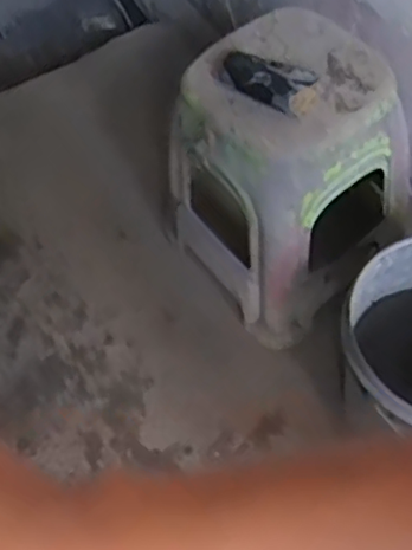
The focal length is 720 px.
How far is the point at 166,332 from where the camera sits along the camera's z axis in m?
1.546

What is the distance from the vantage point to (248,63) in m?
1.128

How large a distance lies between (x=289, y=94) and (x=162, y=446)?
2.455 feet

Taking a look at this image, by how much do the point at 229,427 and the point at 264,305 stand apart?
271mm

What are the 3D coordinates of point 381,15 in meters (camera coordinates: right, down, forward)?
(0.324, -0.477, 1.325)

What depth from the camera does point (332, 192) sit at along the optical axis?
3.874 feet

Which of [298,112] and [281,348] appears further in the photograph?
[281,348]

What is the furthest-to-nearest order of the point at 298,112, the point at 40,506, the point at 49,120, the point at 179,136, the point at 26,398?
the point at 49,120, the point at 26,398, the point at 179,136, the point at 298,112, the point at 40,506

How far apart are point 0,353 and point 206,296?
0.451m

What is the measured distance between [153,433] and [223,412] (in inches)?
5.92

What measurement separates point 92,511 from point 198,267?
1.308 metres

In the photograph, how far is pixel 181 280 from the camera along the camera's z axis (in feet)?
5.187

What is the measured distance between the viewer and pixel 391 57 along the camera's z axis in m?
1.373

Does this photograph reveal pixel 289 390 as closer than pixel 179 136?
No

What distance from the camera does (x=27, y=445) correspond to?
144.3 cm

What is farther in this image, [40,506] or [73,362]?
[73,362]

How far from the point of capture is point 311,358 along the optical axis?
1.552 m

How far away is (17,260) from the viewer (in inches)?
64.71

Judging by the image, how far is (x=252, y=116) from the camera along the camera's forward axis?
43.58 inches

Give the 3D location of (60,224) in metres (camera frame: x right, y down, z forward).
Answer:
(-0.338, -0.119, 1.676)

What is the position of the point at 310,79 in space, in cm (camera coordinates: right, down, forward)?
(16.1, -30.0, 110.5)

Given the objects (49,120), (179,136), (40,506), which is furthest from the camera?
(49,120)

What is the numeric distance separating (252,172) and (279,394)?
0.567 meters
